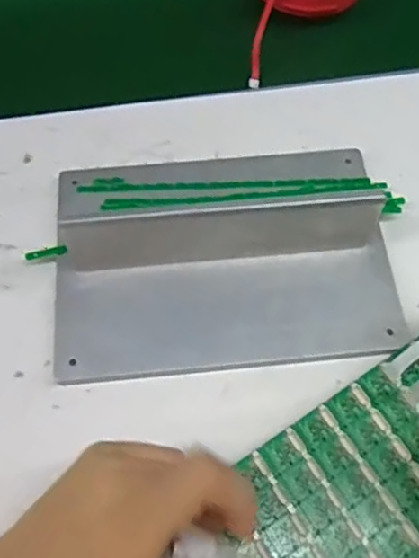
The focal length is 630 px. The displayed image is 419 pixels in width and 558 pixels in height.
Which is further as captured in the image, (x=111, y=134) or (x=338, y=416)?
(x=111, y=134)

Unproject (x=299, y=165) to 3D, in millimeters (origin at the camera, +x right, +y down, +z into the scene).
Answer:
(60, -75, 411)

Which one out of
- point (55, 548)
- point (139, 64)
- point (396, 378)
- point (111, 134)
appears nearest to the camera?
point (55, 548)

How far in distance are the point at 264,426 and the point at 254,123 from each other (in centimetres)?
20.3

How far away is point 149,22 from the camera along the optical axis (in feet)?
2.957

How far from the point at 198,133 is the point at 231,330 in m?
0.143

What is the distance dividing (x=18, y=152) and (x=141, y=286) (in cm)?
13.8

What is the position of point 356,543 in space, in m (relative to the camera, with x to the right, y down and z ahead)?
(0.071, 0.126, 0.309)

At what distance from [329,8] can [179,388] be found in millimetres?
302

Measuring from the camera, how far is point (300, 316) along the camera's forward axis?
0.362 meters

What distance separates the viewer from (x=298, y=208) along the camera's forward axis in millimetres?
335

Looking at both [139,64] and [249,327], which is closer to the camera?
[249,327]

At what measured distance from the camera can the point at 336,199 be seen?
1.089ft

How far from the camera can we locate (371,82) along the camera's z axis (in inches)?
16.82

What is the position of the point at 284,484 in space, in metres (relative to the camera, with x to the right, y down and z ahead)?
(0.037, 0.102, 0.317)

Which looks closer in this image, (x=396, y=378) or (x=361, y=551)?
(x=361, y=551)

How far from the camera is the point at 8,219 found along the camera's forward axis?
386 mm

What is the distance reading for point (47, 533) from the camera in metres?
0.268

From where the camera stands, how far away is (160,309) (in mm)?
362

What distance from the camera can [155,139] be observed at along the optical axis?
42.0 centimetres

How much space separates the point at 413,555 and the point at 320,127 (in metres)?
0.263

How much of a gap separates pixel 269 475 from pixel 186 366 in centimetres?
7.6

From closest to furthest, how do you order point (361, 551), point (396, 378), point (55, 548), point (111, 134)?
point (55, 548) → point (361, 551) → point (396, 378) → point (111, 134)
